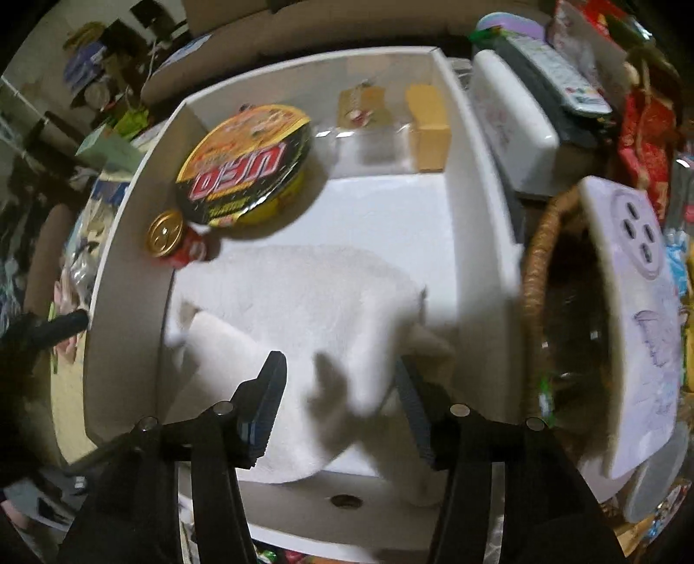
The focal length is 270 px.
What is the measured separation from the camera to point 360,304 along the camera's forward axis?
0.17 m

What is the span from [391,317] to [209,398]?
0.16 meters

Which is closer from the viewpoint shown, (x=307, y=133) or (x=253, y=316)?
(x=253, y=316)

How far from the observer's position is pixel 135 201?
204 millimetres

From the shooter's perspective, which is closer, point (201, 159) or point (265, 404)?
point (265, 404)

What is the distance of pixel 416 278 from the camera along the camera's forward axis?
21.9cm

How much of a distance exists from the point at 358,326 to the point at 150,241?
220mm

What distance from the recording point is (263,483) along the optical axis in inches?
5.93

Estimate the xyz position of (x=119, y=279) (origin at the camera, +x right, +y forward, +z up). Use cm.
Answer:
(-21.3, 19.2, 0.9)

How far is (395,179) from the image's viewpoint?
0.823 ft

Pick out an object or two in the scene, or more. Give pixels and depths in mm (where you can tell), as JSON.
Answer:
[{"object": "remote", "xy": [560, 74]}, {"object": "towel", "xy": [304, 304], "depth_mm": 178}, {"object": "wicker basket", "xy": [538, 260], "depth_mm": 134}, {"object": "white case", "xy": [508, 126], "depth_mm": 177}]

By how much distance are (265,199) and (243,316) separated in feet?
0.32

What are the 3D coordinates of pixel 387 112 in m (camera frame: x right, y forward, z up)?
(0.041, 0.202, 0.159)

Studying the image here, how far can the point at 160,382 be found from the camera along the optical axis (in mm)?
237

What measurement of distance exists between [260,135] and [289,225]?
0.351ft

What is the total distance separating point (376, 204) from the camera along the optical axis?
0.808 ft

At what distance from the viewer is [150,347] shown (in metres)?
0.23

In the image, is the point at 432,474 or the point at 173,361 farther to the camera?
the point at 173,361
